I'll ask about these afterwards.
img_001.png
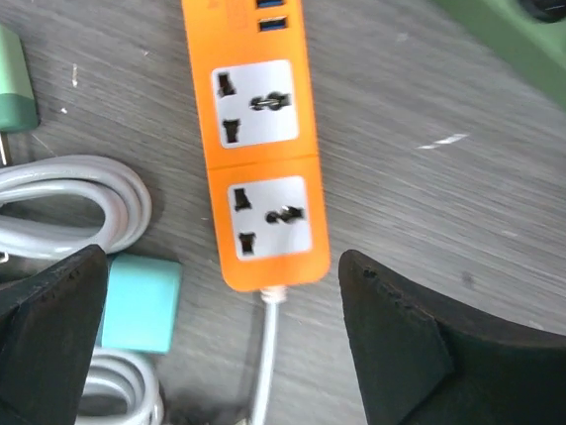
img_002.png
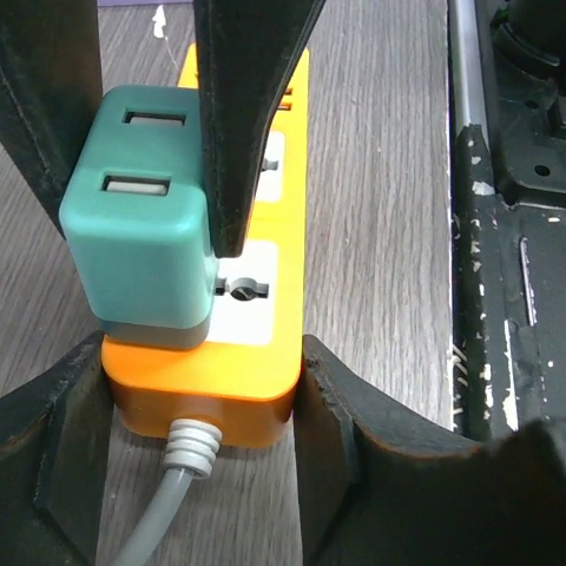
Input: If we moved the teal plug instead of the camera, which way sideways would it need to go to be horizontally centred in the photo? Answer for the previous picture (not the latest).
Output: Right.
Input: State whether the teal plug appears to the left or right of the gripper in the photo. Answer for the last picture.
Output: Left.
